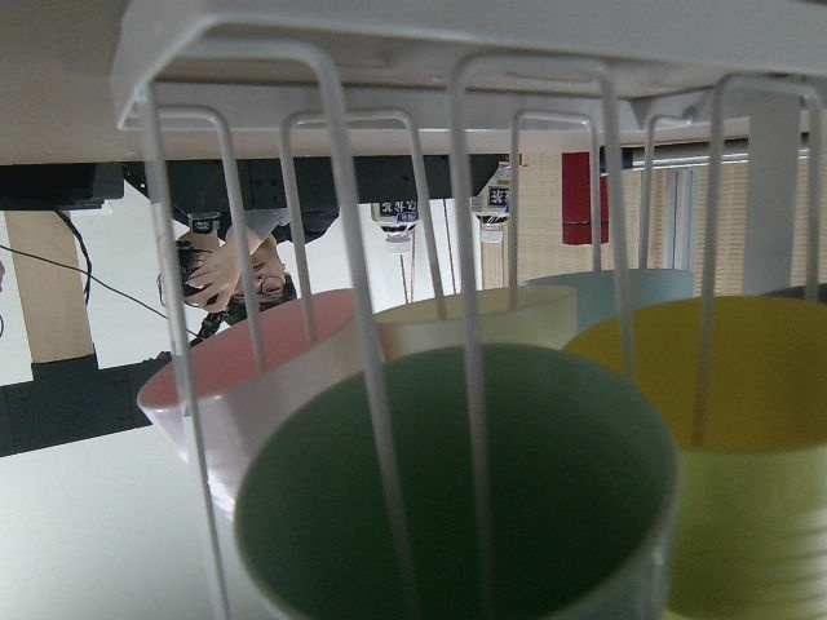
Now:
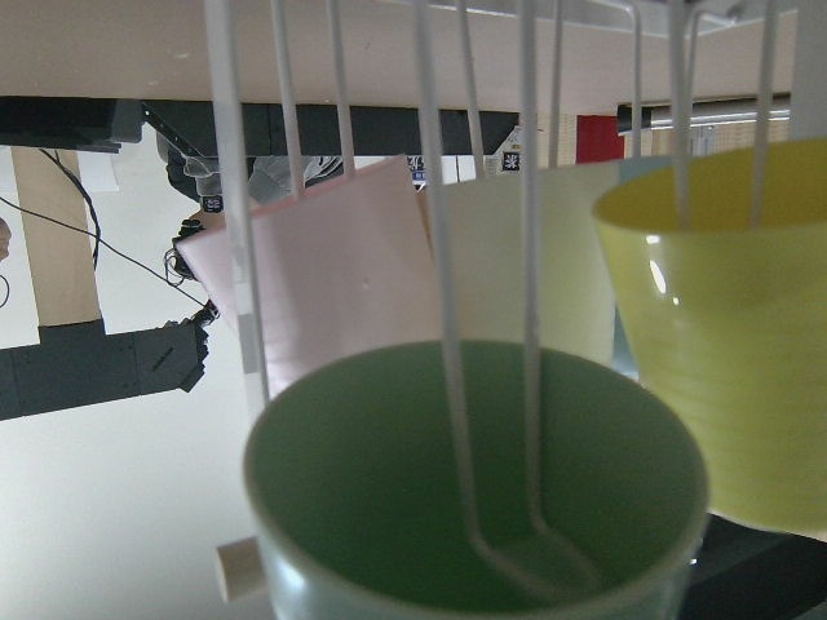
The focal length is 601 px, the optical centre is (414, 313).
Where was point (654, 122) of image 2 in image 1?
[636, 162]
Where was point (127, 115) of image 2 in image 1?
[108, 177]
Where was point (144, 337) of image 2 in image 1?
[137, 370]
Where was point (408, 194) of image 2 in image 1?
[356, 347]
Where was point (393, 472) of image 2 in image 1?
out of view
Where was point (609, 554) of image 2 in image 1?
out of view
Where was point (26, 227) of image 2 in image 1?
[17, 268]
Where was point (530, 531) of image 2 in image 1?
out of view
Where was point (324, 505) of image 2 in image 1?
out of view
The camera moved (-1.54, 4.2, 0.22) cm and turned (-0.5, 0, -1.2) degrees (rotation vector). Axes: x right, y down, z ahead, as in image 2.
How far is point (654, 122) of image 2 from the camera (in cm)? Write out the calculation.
In image 1: (636, 162)
Lens distortion: small
Without the rotation = (636, 162) rotated by (0.5, 0, 1.2) degrees = (640, 161)
Shift in y = 161 − 122 = 39 px
Pixels from centre = 161 − 313 = -152 px
Depth = (focal length × move down − pixels from centre × move ahead) ÷ shift = (601 × 4.2 − (-152) × 0.22) ÷ 39 = (2524.2 − (-33.44)) ÷ 39 = 2557.64 ÷ 39 = 65.6 cm
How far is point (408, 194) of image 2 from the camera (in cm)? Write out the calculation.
In image 1: (356, 347)
Lens distortion: small
Without the rotation = (356, 347) rotated by (0.5, 0, 1.2) degrees = (355, 341)
Shift in y = 341 − 194 = 147 px
Pixels from centre = 341 − 313 = 28 px
Depth = (focal length × move down − pixels from centre × move ahead) ÷ shift = (601 × 4.2 − 28 × 0.22) ÷ 147 = (2524.2 − 6.16) ÷ 147 = 2518.04 ÷ 147 = 17.1 cm
